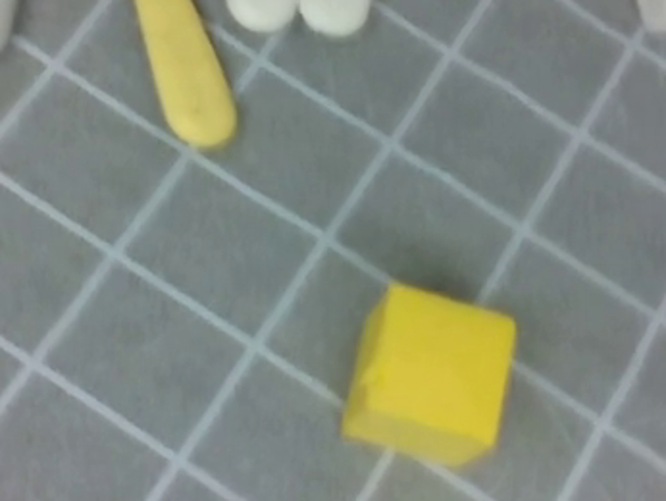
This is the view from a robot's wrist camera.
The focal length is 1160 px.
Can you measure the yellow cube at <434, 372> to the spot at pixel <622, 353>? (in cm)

8.2 centimetres.

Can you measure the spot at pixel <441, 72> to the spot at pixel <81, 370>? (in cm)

15.0 centimetres.

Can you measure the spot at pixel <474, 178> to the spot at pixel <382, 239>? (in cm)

3.8 centimetres.

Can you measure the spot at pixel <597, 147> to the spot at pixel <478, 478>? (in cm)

11.7 centimetres.

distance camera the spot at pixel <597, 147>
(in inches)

15.1 inches.

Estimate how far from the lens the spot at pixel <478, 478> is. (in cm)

33.8 centimetres.

